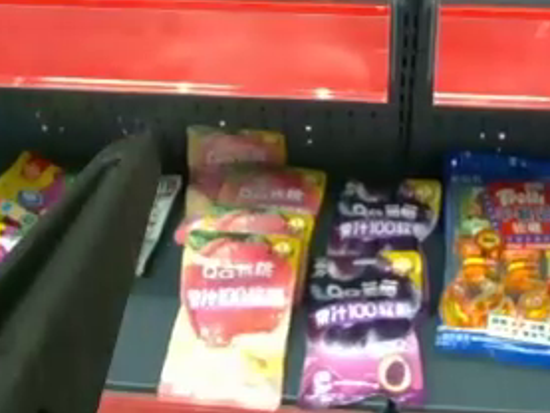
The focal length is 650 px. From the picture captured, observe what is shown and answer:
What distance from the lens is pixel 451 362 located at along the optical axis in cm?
56.7

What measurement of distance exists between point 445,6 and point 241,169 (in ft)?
1.651

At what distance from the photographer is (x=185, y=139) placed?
75.4cm

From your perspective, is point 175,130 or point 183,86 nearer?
point 183,86

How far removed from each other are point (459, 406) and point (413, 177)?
0.849 feet

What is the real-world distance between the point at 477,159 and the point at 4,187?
517 millimetres

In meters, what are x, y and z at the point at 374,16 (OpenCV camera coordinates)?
(0.040, -0.075, 0.250)

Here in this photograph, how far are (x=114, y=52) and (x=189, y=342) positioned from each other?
0.375 metres

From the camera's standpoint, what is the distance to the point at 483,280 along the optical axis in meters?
0.584

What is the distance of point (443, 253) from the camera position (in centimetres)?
63.2

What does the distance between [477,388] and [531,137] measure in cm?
27.2

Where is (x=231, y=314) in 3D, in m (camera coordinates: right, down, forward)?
(-0.037, 0.099, 0.603)

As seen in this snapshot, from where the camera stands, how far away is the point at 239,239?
640 millimetres

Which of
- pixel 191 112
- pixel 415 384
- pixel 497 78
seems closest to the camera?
pixel 497 78

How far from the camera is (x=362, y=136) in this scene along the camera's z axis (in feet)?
2.305

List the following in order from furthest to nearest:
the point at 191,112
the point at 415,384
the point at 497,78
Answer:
the point at 191,112 → the point at 415,384 → the point at 497,78

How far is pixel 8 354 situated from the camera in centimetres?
8.3

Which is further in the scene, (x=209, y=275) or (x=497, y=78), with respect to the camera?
(x=209, y=275)

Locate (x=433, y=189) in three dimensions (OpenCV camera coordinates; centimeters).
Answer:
(16.8, -1.6, 66.4)

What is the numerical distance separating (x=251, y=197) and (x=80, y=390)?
61.0 cm

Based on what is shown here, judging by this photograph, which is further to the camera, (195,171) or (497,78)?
(195,171)

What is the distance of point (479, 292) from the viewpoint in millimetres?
576

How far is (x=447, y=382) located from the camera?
1.832 ft
